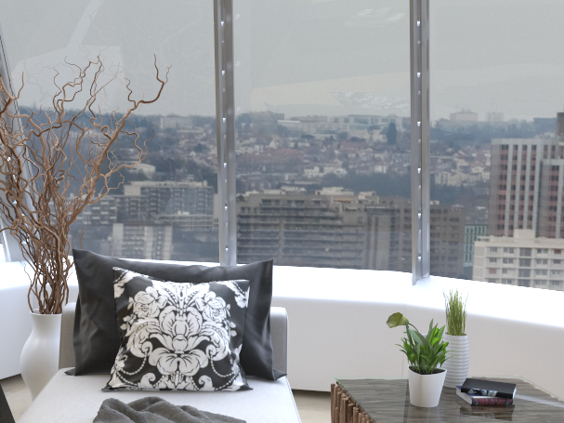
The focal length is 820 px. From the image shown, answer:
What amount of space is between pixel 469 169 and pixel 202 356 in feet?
7.59

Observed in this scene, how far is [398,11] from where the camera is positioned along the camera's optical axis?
4978 mm

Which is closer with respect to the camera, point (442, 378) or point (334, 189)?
point (442, 378)

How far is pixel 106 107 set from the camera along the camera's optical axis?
5378 mm

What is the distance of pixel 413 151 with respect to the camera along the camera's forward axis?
16.3 feet

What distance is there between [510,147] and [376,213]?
0.97 meters

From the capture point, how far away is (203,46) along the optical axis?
5176 mm

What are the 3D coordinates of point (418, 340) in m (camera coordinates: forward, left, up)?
(3.58, -0.59, -0.56)

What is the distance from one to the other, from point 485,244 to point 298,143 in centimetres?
132

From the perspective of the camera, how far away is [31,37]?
17.3 ft

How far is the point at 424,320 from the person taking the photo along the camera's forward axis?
4.95 meters

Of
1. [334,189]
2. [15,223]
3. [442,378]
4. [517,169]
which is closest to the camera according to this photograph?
[442,378]

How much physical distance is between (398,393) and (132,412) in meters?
1.32

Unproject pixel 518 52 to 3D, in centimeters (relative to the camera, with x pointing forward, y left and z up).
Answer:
(469, -131, 88)

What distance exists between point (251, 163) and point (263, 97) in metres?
0.45

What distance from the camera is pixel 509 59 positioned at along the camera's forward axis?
4.73 meters

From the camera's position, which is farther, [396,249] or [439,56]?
[396,249]

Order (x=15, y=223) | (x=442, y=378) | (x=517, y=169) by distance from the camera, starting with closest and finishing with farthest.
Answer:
(x=442, y=378) < (x=15, y=223) < (x=517, y=169)

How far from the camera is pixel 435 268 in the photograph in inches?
215

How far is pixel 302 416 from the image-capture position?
4.74 meters

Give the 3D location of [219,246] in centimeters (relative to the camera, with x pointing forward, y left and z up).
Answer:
(532, 40, -23)

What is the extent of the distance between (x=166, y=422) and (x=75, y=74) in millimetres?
3056
